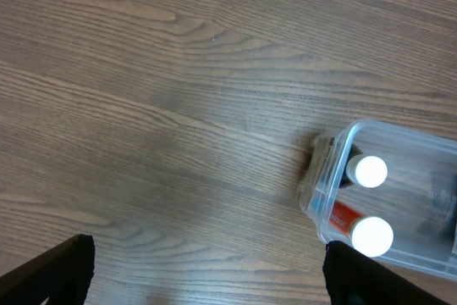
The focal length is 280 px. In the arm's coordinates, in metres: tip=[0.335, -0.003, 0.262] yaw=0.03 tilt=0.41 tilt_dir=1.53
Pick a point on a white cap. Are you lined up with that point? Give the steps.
White cap: at (371, 232)
Spot straight below the gripper: (201, 169)
Offset right in the image ≈ 0.144 m
Offset up in the image ≈ -0.037 m
Image right, in the arm's axes = (cos(yaw), sin(yaw)) = (cos(0.03), sin(0.03)) = (1.000, 0.030)
Image up, in the arm's axes = (-sin(yaw), cos(yaw)) = (-0.030, 1.000)
Move = offset right × image right + offset up × image up = 0.144 × (1.000, 0.030) + (-0.037) × (-0.030, 1.000) = (0.145, -0.033) m
New position = tip + move = (0.335, -0.003) + (0.145, -0.033) = (0.480, -0.036) m
Length of the move = √(0.145² + (-0.033)²) = 0.149 m
Lined up (within 0.02 m)? 0.149 ≥ 0.02, so no
